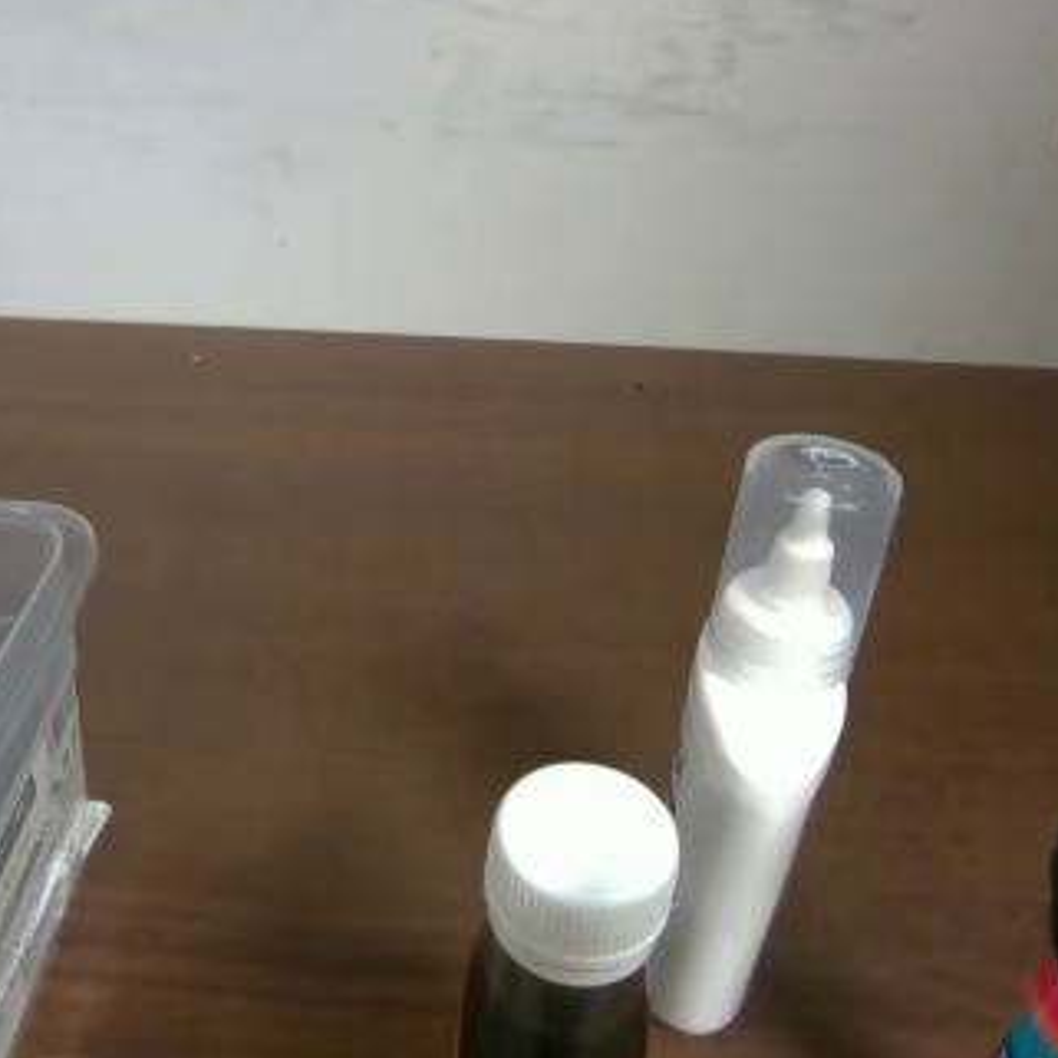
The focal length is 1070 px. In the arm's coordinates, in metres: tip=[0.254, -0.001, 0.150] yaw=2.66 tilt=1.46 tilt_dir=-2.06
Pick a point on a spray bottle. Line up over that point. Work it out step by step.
Spray bottle: at (772, 726)
Spot straight below the gripper: below the image
Error right in the image ~ 0.067 m
Error up in the image ~ 0.095 m
Image right, in the arm's axes = (cos(yaw), sin(yaw)) = (cos(2.66), sin(2.66)) = (-0.886, 0.463)
Image up, in the arm's axes = (-sin(yaw), cos(yaw)) = (-0.463, -0.886)
Move = error right * image right + error up * image up = 0.067 * (-0.886, 0.463) + 0.095 * (-0.463, -0.886) = (-0.103, -0.053) m
Goal = tip + move = (0.254, -0.001) + (-0.103, -0.053) = (0.151, -0.054) m
Distance to move = sqrt((-0.103)**2 + (-0.053)**2) = 0.116 m
Lined up to begin with (within 0.02 m)? 0.116 >= 0.02, so no
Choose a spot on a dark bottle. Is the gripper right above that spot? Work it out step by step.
Dark bottle: at (578, 927)
Spot straight below the gripper: below the image
Error right in the image ~ 0.022 m
Error up in the image ~ 0.040 m
Image right, in the arm's axes = (cos(yaw), sin(yaw)) = (cos(2.66), sin(2.66)) = (-0.886, 0.463)
Image up, in the arm's axes = (-sin(yaw), cos(yaw)) = (-0.463, -0.886)
Move = error right * image right + error up * image up = 0.022 * (-0.886, 0.463) + 0.040 * (-0.463, -0.886) = (-0.038, -0.025) m
Goal = tip + move = (0.254, -0.001) + (-0.038, -0.025) = (0.216, -0.026) m
Distance to move = sqrt((-0.038)**2 + (-0.025)**2) = 0.045 m
Lined up (within 0.02 m)? 0.045 >= 0.02, so no
